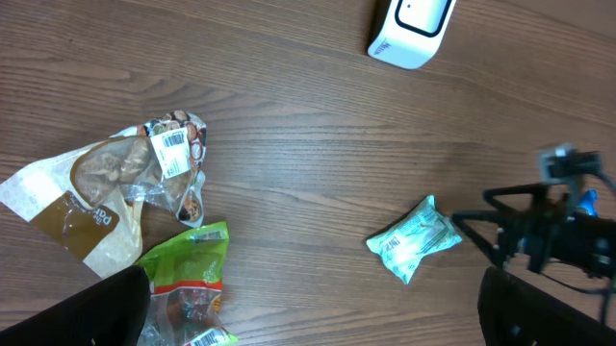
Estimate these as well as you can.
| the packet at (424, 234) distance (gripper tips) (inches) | 16.5 |
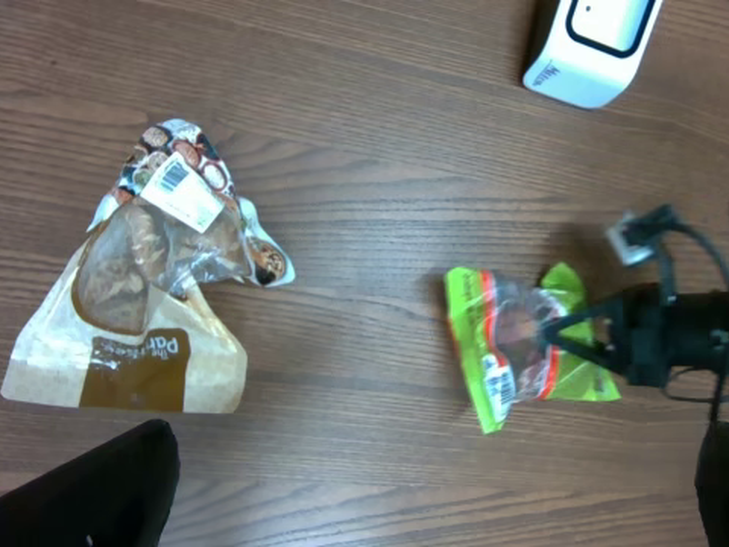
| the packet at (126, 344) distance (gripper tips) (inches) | 13.0 |
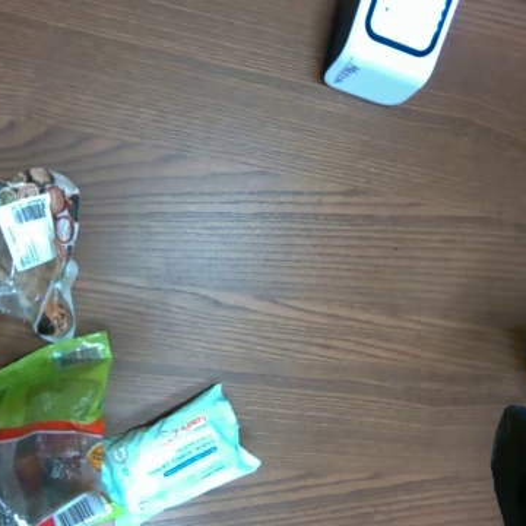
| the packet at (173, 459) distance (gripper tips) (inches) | 13.2 |
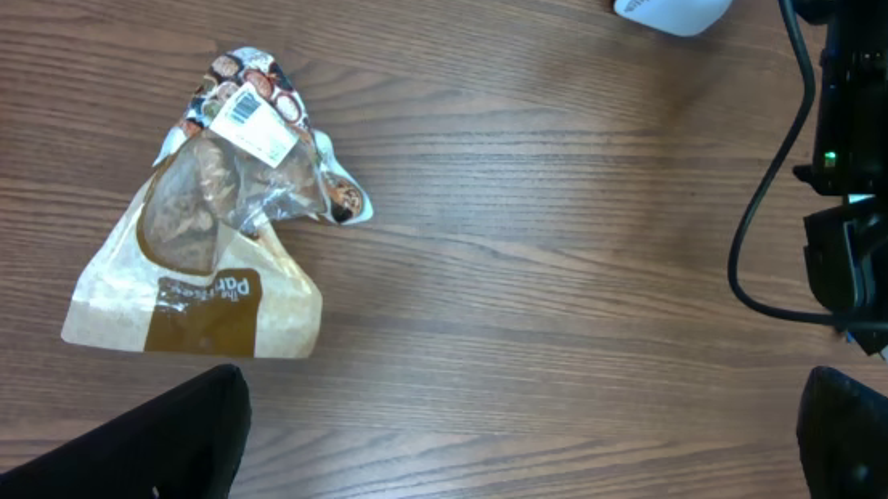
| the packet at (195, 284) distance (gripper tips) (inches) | 13.0 |
